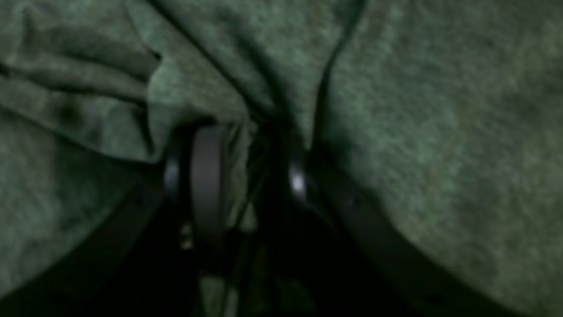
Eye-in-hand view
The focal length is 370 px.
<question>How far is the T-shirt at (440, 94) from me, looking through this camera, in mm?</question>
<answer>112 mm.</answer>
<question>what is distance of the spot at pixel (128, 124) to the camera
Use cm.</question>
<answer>10 cm.</answer>
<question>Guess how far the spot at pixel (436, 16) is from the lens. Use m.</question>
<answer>0.12 m.</answer>
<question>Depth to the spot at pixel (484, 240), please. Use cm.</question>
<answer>12 cm.</answer>
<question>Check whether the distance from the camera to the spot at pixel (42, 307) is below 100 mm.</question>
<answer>Yes.</answer>
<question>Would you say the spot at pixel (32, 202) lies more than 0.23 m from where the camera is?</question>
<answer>No.</answer>
